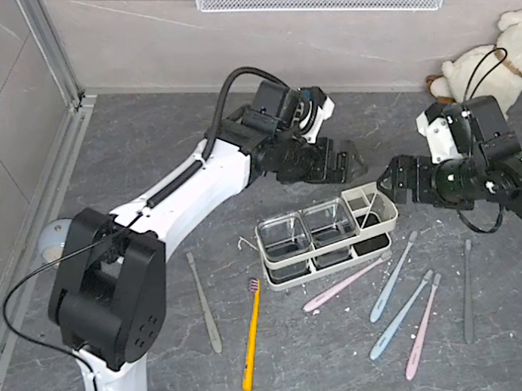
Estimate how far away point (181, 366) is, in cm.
86.1
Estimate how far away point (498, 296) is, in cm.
93.3
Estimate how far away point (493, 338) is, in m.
0.885
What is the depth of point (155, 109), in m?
1.205
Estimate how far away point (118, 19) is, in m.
1.121
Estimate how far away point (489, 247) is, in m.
0.988
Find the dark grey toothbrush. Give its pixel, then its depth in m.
(469, 312), 0.906 m
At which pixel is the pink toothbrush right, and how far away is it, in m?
(417, 340), 0.876 m
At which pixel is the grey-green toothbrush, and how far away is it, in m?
(211, 321), 0.894 m
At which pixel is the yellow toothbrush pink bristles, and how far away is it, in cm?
(248, 384), 83.1 cm
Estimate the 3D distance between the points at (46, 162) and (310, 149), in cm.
67.6
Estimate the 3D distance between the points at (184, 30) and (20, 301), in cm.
59.5
